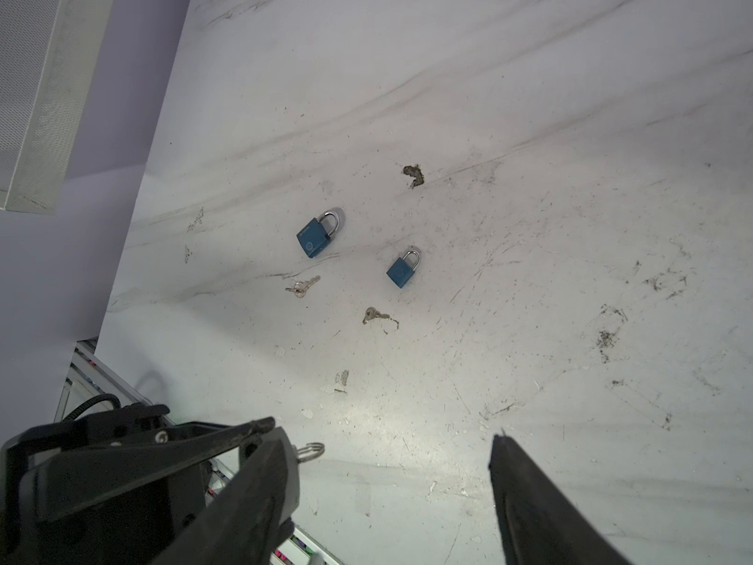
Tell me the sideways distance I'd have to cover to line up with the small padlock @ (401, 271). right: 2.3 centimeters
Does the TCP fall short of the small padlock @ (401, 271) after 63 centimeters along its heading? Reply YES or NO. NO
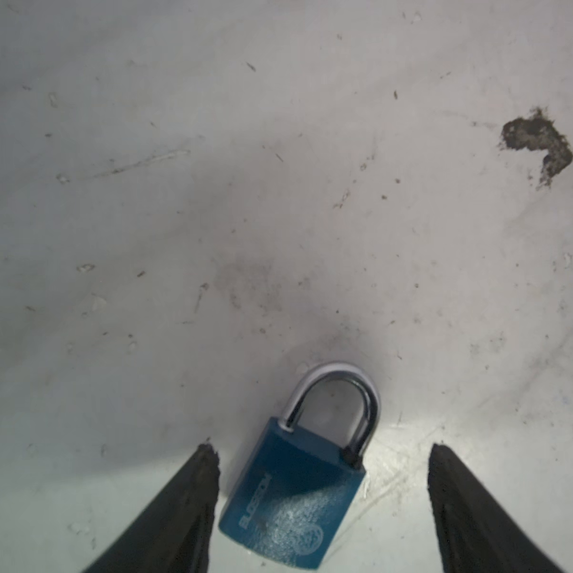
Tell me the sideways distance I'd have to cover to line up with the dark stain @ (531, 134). right: 8.0 centimeters
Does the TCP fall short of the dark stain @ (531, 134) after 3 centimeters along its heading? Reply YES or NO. YES
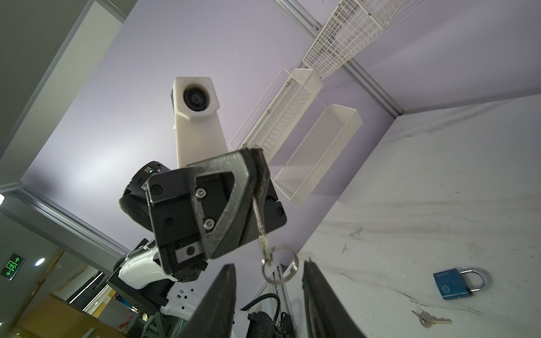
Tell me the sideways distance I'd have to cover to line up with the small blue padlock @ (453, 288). right: 29.0 centimeters
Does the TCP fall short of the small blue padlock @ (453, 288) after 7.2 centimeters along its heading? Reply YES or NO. YES
